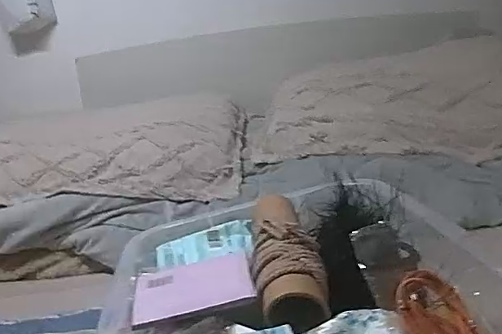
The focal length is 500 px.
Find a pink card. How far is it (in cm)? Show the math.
Position in the image: (206, 283)
Edge pixels: (133, 301), (250, 275)
Apparent span = √((250 − 133)² + (301 − 275)²) = 120 px
Actual span ≈ 9.3 cm
Depth = focal length × actual span / apparent span = 500 × 9.3 / 120 = 38.8 cm
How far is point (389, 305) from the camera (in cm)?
29.2
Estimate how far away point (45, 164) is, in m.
0.988
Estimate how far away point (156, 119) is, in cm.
102.9
